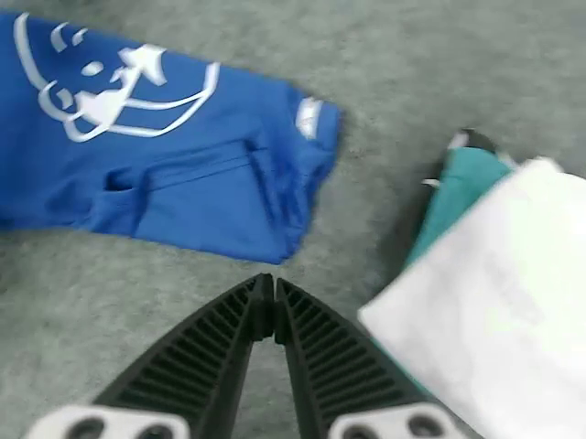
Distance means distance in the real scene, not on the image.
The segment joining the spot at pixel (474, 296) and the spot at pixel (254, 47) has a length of 23.8 cm.
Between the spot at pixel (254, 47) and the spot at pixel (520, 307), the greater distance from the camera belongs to the spot at pixel (254, 47).
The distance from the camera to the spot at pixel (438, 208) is 29.1 cm.
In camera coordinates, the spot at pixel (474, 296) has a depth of 26.8 cm.
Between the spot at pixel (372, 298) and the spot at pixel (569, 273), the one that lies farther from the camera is the spot at pixel (372, 298).
